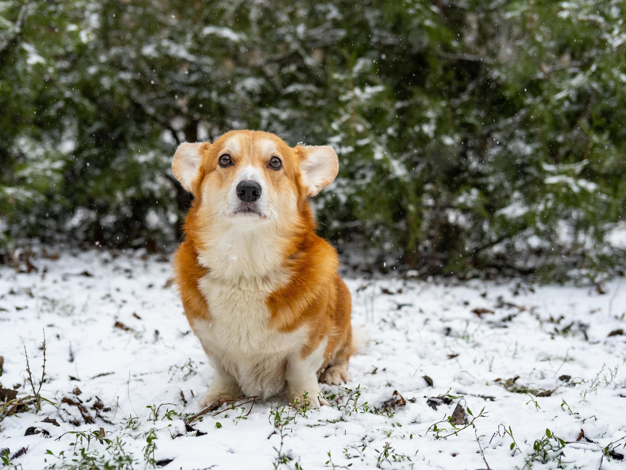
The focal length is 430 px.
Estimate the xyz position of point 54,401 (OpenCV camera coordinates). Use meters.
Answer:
(-1.65, 1.07, 2.71)

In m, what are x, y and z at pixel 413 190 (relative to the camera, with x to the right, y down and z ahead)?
(1.47, -0.65, 6.38)

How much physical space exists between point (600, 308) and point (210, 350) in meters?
4.83

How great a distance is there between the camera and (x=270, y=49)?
24.6ft

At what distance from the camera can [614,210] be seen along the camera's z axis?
19.3 ft

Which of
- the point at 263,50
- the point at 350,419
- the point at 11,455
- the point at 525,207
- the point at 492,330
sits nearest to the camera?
the point at 11,455

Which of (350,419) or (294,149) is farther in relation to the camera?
(294,149)

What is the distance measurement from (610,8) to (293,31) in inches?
177

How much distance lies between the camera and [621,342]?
13.6ft

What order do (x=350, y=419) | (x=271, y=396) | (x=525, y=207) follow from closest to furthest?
(x=350, y=419), (x=271, y=396), (x=525, y=207)

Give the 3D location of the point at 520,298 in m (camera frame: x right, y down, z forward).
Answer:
(2.85, 0.87, 6.04)

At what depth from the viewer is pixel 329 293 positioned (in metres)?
2.98

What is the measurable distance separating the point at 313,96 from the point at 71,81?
13.0ft

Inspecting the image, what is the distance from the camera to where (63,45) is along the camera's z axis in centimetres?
633

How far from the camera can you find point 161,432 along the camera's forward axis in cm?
230

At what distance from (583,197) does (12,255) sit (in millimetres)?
8261

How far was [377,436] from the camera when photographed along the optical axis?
7.58ft

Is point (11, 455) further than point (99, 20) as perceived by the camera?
No

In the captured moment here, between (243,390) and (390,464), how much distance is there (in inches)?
47.8

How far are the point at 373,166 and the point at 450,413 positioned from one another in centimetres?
447

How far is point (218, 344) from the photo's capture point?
2.77 metres

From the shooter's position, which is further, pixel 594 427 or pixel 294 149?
pixel 294 149

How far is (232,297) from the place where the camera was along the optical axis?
2.71m
